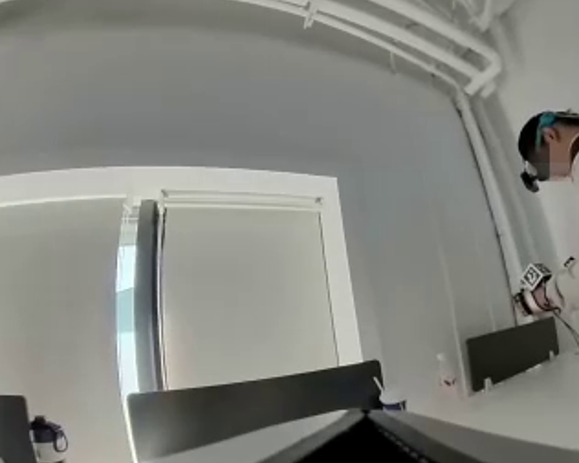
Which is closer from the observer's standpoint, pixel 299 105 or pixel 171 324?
pixel 171 324

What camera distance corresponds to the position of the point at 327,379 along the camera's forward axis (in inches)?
30.70

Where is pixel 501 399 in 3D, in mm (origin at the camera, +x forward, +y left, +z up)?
(699, -764, -617)

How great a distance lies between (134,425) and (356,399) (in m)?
0.674

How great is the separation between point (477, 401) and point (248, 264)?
3.557 feet

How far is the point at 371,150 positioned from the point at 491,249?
35.17 inches

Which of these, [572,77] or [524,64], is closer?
[572,77]

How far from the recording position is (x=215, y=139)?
1.169 m

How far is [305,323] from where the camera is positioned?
3.659ft

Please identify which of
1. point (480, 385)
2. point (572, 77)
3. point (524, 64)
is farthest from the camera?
point (524, 64)

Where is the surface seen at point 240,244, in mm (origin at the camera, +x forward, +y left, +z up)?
(1203, 206, -52)

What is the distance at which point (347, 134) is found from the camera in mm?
1358

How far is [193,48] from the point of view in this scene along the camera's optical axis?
1.380 meters

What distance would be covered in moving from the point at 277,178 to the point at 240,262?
380mm

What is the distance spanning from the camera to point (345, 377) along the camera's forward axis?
2.589 feet

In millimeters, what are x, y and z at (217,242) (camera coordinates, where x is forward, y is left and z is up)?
(1187, 303, -42)

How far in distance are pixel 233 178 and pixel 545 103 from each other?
214.3cm

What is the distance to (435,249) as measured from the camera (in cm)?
119.8

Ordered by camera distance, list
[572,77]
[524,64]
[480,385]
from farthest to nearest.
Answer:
[524,64] → [572,77] → [480,385]

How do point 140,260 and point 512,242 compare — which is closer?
point 140,260

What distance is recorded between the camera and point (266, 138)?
1232mm

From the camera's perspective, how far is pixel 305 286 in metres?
1.180

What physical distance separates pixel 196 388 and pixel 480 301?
131.6 cm
